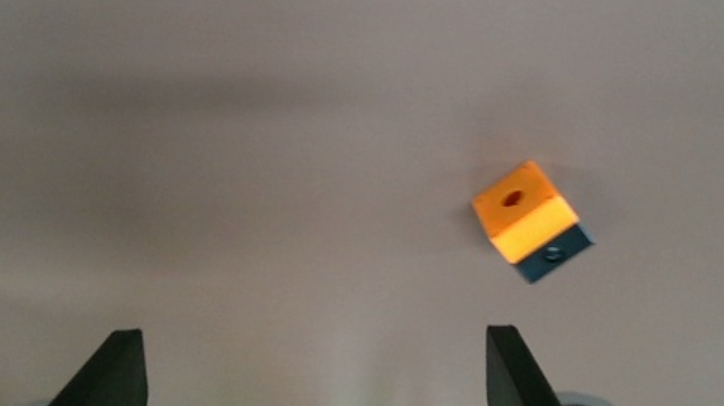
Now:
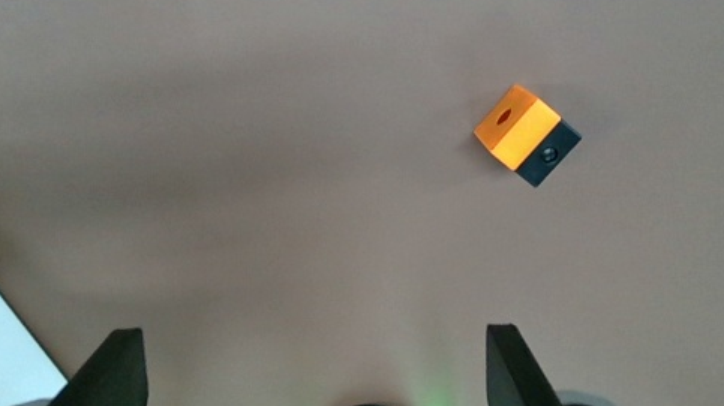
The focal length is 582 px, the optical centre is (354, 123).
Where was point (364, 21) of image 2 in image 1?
[380, 60]
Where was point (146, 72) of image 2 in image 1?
[111, 65]
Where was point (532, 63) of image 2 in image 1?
[554, 142]
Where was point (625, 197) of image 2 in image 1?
[612, 294]
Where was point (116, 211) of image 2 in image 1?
[48, 212]
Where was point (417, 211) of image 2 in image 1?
[390, 271]
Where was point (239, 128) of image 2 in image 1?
[210, 148]
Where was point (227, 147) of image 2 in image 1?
[192, 166]
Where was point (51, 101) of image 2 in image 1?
out of view
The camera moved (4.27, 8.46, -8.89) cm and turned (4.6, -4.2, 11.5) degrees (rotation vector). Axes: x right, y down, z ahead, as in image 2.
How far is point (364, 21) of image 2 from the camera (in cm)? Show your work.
Match in image 1: (380, 60)
Lens distortion: small
With the camera's turn undone = (380, 60) rotated by (-4.6, 4.2, -11.5) degrees = (414, 98)
Disparity in y = 98 - 21 = 77 px
Pixels from centre = 98 - 123 = -25 px
Depth = (focal length × move down - pixels from centre × move ahead) / disparity = (582 × 8.46 - (-25) × (-8.89)) / 77 = (4923.72 - 222.25) / 77 = 4701.47 / 77 = 61.1 cm
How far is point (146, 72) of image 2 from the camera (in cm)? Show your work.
Match in image 1: (111, 65)
Lens distortion: small
With the camera's turn undone = (111, 65) rotated by (-4.6, 4.2, -11.5) degrees = (158, 156)
Disparity in y = 156 - 72 = 84 px
Pixels from centre = 156 - 123 = 33 px
Depth = (focal length × move down - pixels from centre × move ahead) / disparity = (582 × 8.46 - 33 × (-8.89)) / 84 = (4923.72 - (-293.37)) / 84 = 5217.09 / 84 = 62.1 cm
